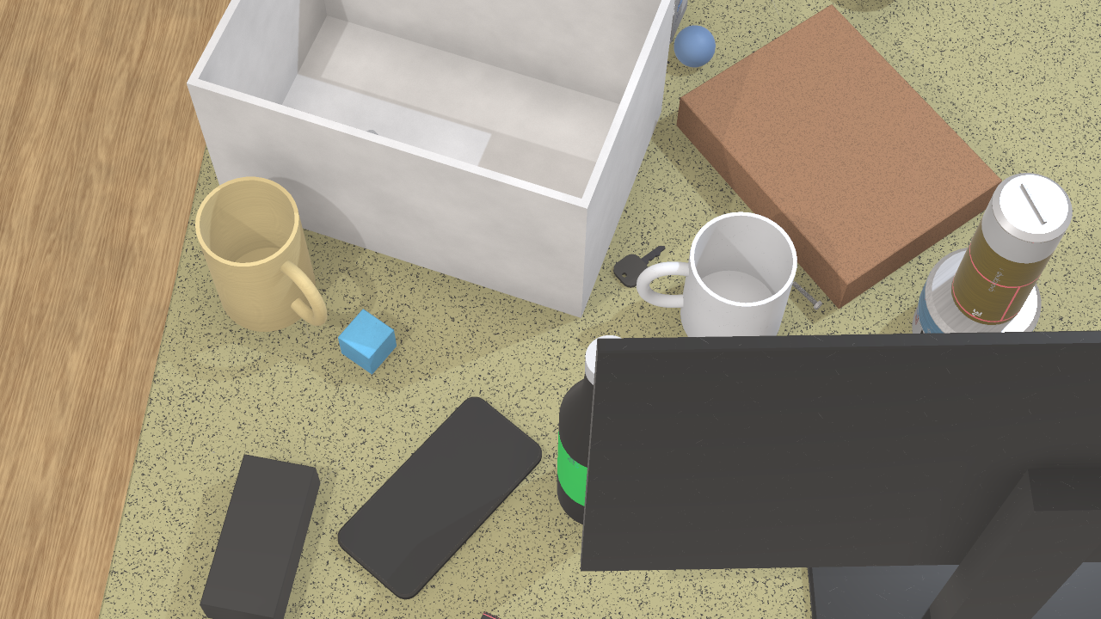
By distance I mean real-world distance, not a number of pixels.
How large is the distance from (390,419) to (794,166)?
14.52 inches

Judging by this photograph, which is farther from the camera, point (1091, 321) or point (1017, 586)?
point (1091, 321)

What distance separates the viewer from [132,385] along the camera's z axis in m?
2.072

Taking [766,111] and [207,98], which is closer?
[207,98]

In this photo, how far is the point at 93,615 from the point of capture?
194.5 centimetres

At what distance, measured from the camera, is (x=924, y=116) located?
1356 mm

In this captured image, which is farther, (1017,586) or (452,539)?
(452,539)

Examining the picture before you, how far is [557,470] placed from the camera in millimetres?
1216

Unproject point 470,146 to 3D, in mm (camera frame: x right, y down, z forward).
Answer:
(-65, -132, 1387)

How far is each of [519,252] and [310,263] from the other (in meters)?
0.163

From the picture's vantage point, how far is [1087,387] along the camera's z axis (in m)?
0.871

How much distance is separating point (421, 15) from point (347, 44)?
7.5 centimetres

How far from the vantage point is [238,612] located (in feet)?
3.884

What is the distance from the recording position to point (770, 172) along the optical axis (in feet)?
4.371

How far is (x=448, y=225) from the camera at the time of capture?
1.264 meters

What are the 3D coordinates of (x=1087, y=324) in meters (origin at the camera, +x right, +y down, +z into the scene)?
(0.415, 0.012, 1.324)

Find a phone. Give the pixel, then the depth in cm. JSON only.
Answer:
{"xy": [439, 497], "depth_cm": 124.8}

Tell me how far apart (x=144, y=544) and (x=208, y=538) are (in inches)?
1.80
